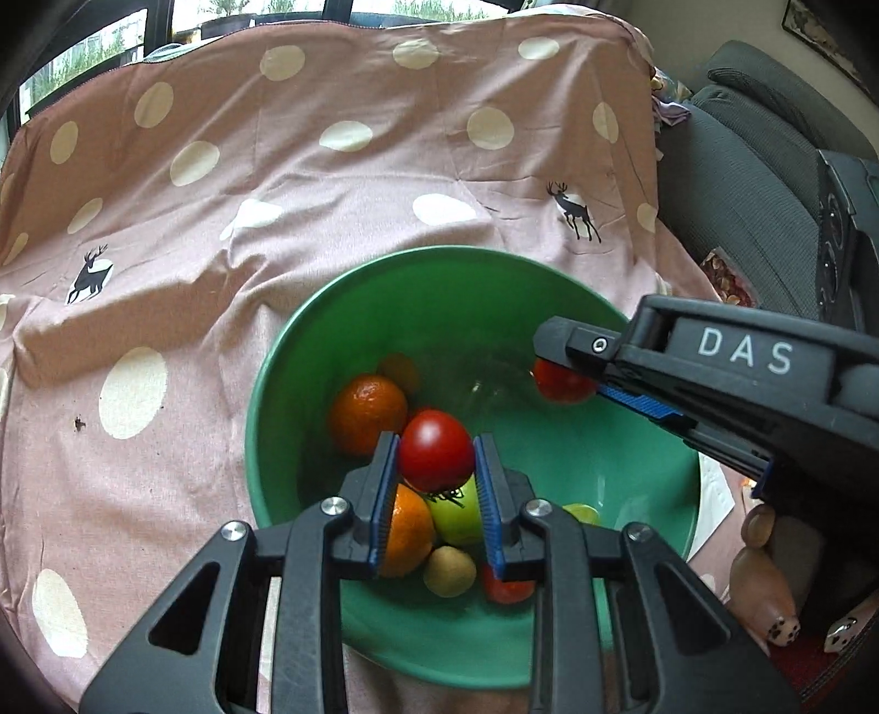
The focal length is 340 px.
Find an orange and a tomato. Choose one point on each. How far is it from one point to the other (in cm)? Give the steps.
Orange: pixel (367, 407), depth ≈ 15.4 cm
Tomato: pixel (434, 457), depth ≈ 10.4 cm
Difference in the image plane ≈ 3.3 cm
Depth difference = 15.4 − 10.4 = 5.0 cm
Total distance = √(difference in the image plane² + depth difference²) = √(3.3² + 5.0²) = 6.0 cm
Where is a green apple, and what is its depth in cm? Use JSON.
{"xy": [456, 517], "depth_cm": 14.3}
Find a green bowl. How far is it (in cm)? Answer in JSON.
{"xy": [465, 311], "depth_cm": 20.3}
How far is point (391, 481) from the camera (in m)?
0.094
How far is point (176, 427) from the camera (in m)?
0.156
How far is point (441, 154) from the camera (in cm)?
38.0
